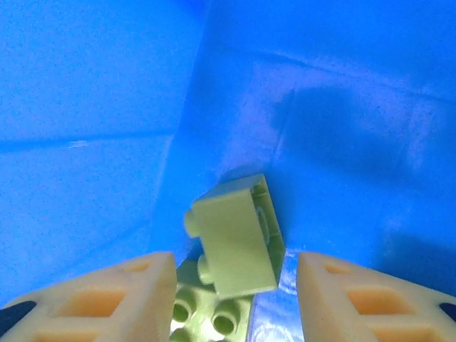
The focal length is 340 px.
Measured sideways from the fingers, the position of the larger yellow-green brick located at (210, 315) is 1 cm to the left.
The Euclidean distance from the gripper fingertips to the small yellow-green lego located at (234, 238) is 1 cm.
To bring the jaws onto the larger yellow-green brick located at (210, 315) vertically in the wrist view, the gripper should travel 3 cm down.
In the gripper's forward direction, the gap from the tips to the larger yellow-green brick located at (210, 315) measures 1 cm.
